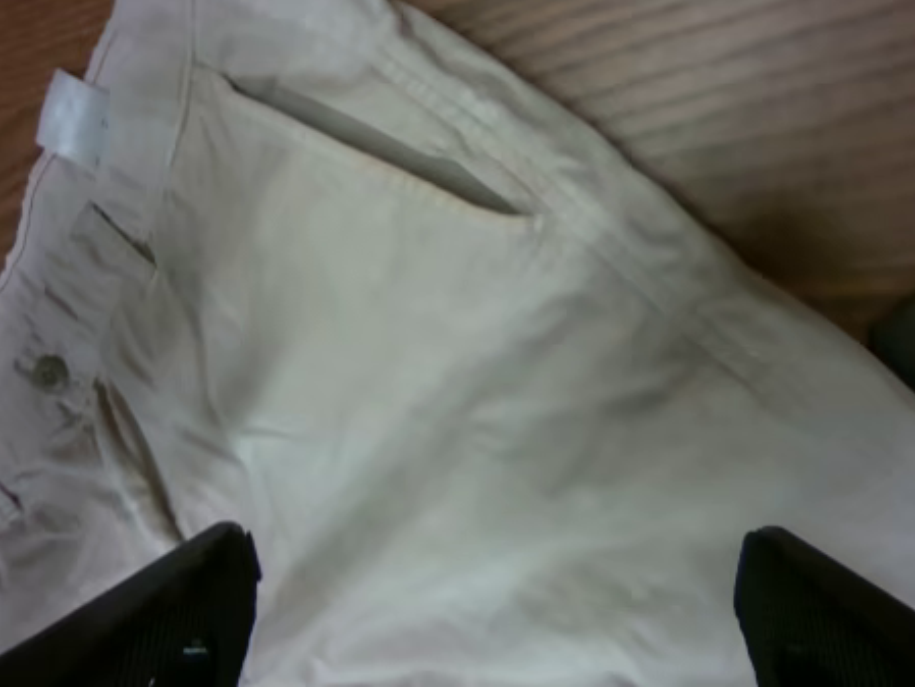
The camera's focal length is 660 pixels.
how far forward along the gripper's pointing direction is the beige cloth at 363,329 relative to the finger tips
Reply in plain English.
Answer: Along the gripper's pointing direction, the beige cloth at 363,329 lies ahead of the fingertips by 16.4 cm.
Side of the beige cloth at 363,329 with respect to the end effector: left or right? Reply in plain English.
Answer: Aligning the TCP with the beige cloth at 363,329 requires a shift to the left.
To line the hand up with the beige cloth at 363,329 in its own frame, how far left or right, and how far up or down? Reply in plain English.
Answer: The in-plane displacement from the gripper axis to the beige cloth at 363,329 amounts to 5.3 cm left and 4.2 cm down.
